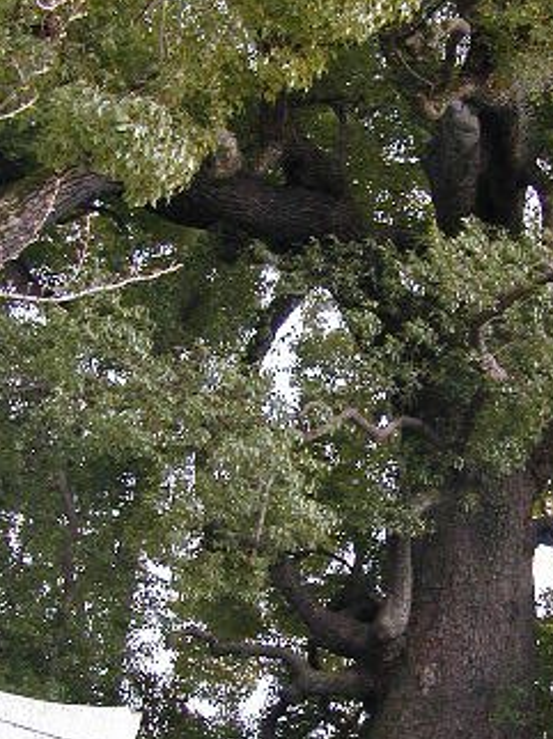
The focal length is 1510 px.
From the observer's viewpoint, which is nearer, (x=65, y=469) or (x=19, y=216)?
(x=19, y=216)

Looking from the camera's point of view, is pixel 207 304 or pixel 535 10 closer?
pixel 535 10

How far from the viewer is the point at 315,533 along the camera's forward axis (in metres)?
10.9

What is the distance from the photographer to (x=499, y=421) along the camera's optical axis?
40.3 feet

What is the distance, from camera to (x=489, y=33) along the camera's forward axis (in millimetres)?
12429

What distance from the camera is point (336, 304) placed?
1330 centimetres

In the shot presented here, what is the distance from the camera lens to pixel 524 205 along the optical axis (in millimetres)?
14396

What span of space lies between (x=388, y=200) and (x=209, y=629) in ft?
16.4

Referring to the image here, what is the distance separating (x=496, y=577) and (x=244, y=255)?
3781 mm

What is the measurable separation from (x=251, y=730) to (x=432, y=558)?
3479 millimetres

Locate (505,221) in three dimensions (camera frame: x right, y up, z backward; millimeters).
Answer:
(2165, 1395, -14202)

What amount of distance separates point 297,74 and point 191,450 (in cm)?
281

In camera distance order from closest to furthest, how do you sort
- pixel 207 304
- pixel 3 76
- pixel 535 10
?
pixel 3 76 < pixel 535 10 < pixel 207 304

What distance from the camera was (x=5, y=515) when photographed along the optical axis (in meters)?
13.7

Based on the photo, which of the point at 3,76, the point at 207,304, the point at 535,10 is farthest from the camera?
the point at 207,304

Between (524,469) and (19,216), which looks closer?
(19,216)

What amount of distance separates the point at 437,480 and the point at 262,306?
12.2ft

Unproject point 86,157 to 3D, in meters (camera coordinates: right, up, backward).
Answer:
(-1.32, 1.47, -10.69)

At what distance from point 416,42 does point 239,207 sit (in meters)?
2.28

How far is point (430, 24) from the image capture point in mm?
12431

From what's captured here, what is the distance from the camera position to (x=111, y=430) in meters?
10.8

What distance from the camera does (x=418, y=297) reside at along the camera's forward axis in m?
12.9

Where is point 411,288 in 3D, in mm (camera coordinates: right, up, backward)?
(1154, 692, -12834)
